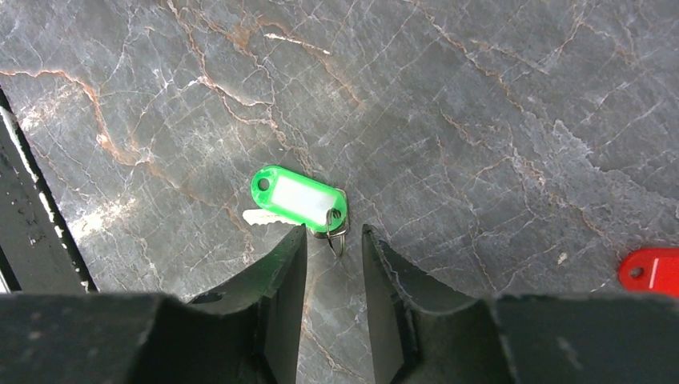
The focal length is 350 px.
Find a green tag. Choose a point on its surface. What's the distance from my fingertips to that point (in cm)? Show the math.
Where the fingertips would meet: at (334, 232), depth ≈ 15.0 cm
Green tag: at (291, 195), depth ≈ 16.4 cm
Forward = object depth − fingertip depth = 16.4 − 15.0 = 1.4 cm
Right of the fingertips ≈ -2.1 cm
Down from the fingertips ≈ -1.6 cm
Total distance = √(forward² + right² + down²) = √(1.4² + (-2.1)² + (-1.6)²) = 3.0 cm
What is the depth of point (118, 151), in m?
0.182
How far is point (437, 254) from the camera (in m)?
0.160
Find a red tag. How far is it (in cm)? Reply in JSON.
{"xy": [649, 268], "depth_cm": 14.3}
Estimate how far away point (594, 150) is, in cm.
14.7
